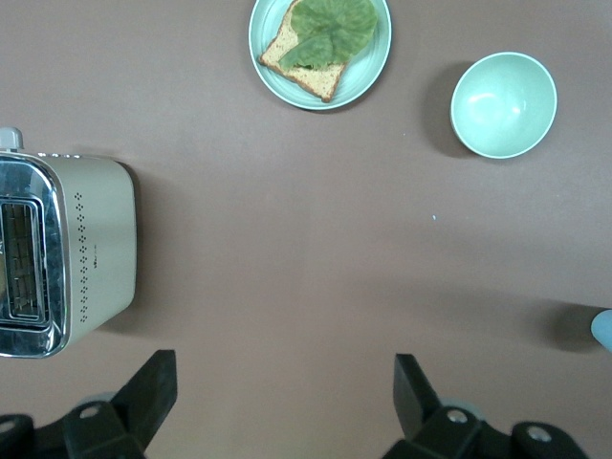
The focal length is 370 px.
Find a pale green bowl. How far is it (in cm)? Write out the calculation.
Position in the image: (504, 98)
Edges: (468, 69), (540, 141)
Size in the image = √((540 - 468)² + (141 - 69)²) = 102 px
Actual size ≈ 13.6 cm
Distance from the camera = focal length × actual size / size in the image = 370 × 13.6 / 102 = 49.3 cm
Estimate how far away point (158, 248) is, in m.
0.61
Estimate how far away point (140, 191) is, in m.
0.59
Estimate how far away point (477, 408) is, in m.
0.61
